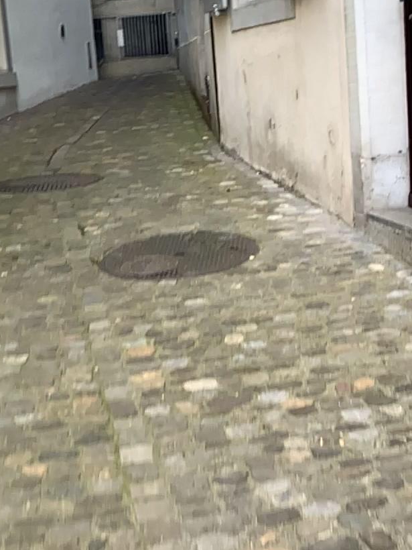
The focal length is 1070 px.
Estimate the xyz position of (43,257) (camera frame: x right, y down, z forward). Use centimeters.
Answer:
(-75, -8, 490)

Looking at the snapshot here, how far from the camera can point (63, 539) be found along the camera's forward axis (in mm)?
2517

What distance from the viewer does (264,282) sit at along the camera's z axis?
4253 mm

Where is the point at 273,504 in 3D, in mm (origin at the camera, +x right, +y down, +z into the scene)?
(166, 558, 2586)

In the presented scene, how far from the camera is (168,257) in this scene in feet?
15.4

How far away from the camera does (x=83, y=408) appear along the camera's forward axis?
3239 millimetres

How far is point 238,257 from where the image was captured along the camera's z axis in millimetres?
4618

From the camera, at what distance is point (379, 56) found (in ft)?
15.3

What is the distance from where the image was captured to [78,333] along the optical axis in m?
3.89

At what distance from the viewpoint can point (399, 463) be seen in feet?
8.90

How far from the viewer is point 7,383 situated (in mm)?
3484
